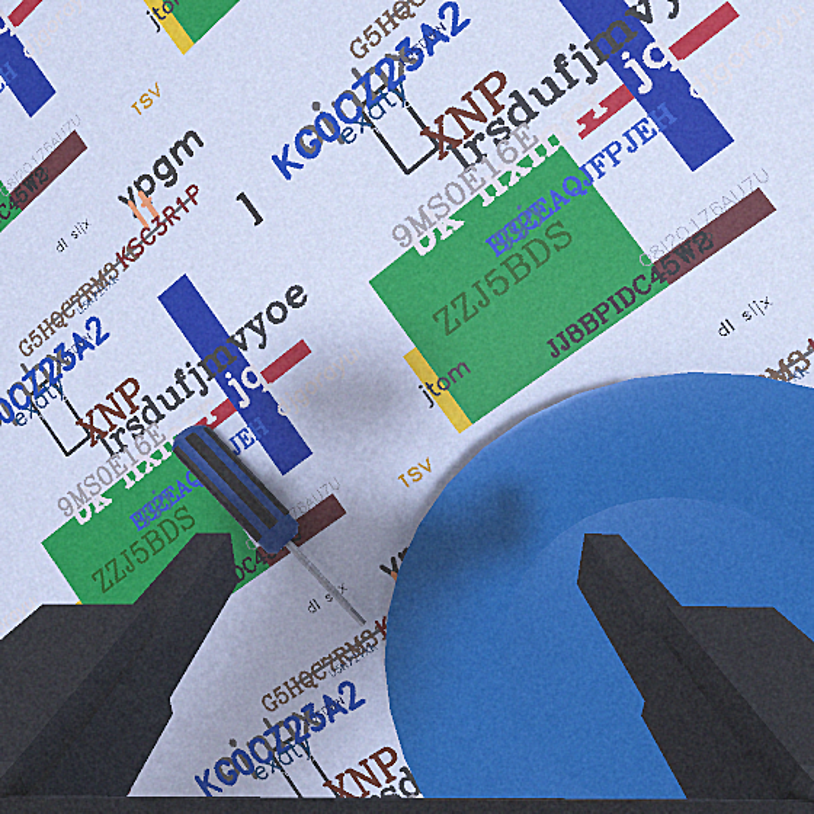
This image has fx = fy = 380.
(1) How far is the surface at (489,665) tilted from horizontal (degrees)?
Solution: Roughly 17°
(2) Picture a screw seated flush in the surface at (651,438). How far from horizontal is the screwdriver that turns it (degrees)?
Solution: Roughly 77°
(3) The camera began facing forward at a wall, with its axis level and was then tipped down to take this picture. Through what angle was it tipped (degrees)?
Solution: Roughly 82°
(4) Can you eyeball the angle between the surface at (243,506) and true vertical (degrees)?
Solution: Roughly 82°
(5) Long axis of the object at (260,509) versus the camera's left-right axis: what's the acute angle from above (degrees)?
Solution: Roughly 45°
